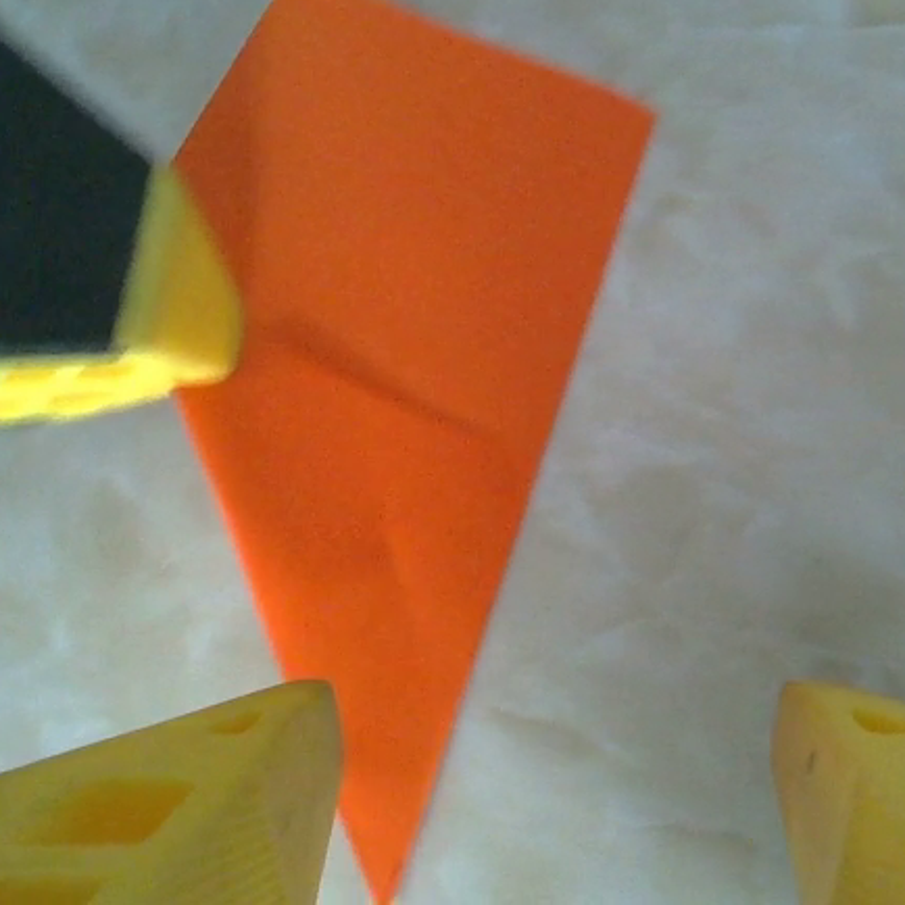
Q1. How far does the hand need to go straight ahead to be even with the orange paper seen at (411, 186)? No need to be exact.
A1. 0.15 meters

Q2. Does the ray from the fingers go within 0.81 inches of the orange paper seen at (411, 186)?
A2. Nope

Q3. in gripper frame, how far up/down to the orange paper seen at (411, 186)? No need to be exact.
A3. Up: 0.03 meters

